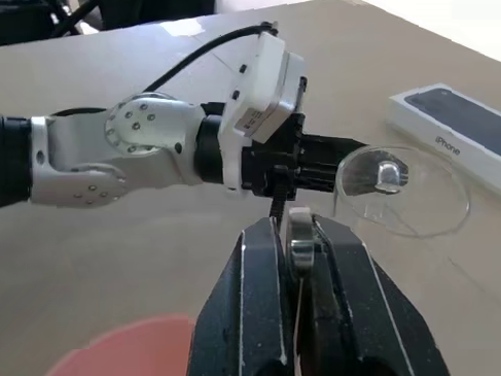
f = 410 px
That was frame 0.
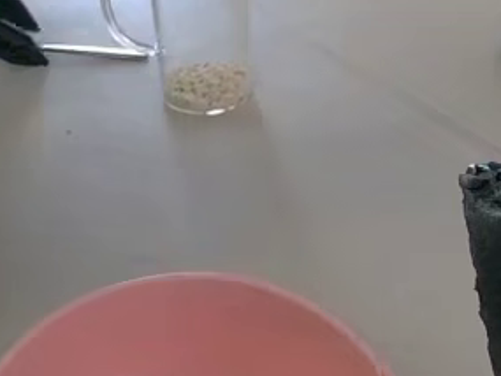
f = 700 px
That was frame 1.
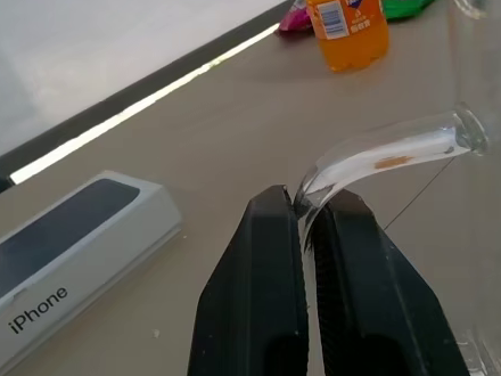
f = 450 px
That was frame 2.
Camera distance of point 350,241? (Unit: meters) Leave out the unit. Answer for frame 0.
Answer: 0.080
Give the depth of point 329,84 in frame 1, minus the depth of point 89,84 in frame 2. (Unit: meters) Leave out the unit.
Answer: -0.164
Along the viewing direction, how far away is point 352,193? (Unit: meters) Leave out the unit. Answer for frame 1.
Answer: 0.387
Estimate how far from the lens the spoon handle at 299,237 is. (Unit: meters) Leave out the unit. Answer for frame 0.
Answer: 0.077
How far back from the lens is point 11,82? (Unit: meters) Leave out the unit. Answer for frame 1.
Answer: 0.503
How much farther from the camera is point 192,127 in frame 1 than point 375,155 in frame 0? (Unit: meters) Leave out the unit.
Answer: 0.207
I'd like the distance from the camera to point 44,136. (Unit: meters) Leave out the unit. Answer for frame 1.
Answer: 0.443
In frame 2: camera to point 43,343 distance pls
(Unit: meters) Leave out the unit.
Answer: 0.228
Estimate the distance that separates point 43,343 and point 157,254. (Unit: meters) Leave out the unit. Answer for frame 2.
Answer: 0.071
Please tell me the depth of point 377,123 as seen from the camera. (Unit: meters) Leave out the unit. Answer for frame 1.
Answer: 0.445
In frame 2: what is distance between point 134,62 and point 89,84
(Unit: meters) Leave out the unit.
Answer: 0.081
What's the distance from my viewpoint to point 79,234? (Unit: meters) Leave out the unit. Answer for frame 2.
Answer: 0.252
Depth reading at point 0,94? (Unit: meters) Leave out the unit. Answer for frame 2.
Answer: 0.586
